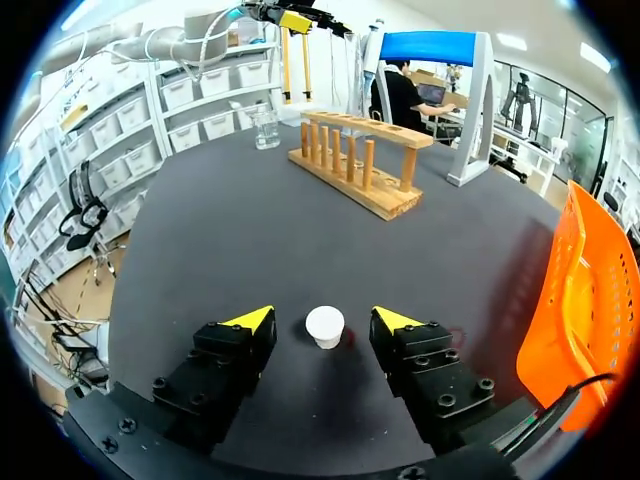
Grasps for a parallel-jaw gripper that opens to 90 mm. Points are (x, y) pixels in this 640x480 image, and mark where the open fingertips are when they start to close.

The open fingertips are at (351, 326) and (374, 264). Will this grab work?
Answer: No

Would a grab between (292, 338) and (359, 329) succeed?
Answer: Yes

